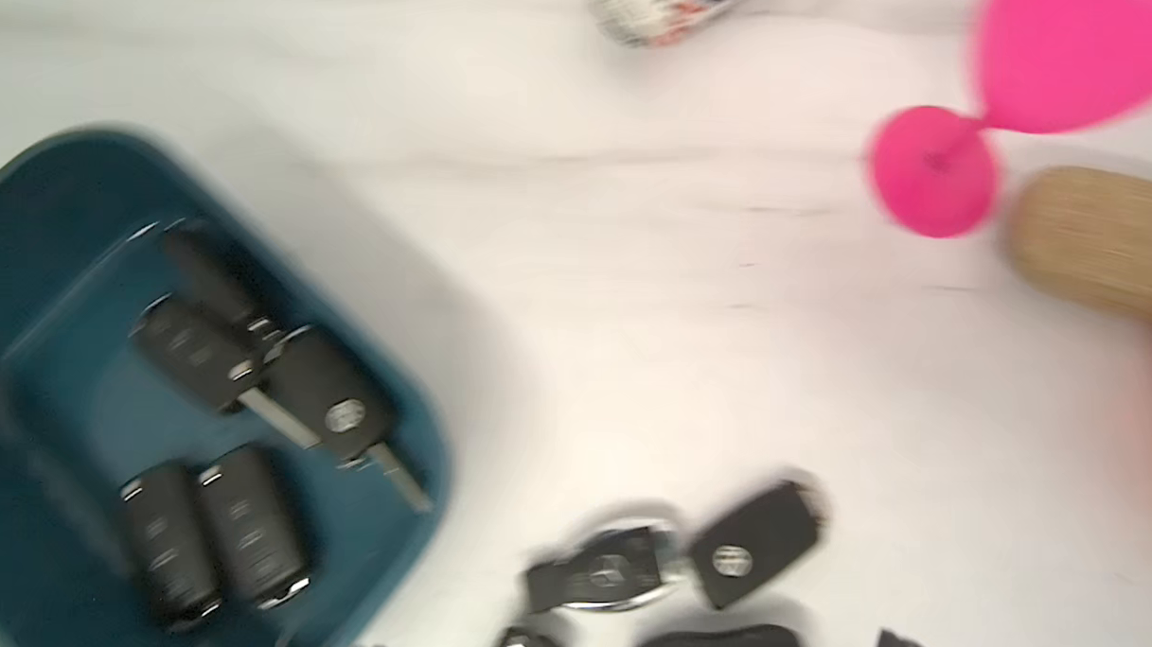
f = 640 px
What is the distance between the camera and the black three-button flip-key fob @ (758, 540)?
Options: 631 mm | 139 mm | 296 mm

296 mm

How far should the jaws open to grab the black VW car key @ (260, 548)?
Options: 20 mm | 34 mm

34 mm

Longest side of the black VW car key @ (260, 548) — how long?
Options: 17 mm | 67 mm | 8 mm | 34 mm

67 mm

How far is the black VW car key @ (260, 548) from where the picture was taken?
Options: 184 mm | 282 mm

282 mm

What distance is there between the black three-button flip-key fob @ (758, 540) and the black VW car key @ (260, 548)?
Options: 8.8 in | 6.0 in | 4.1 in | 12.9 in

8.8 in

